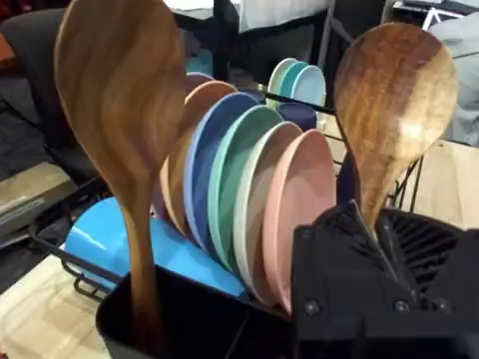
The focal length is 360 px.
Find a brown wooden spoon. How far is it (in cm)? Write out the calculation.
Position in the image: (392, 100)
Edges: (335, 88), (427, 151)
Size in pixels = sqrt((427 - 335)^2 + (151 - 88)^2) = 112 px
Physical size: about 6.3 cm
Depth = focal length * physical size / size in pixels = 360 * 6.3 / 112 = 20.2 cm
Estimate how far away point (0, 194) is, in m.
1.539
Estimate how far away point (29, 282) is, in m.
0.361
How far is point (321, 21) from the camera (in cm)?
210.4
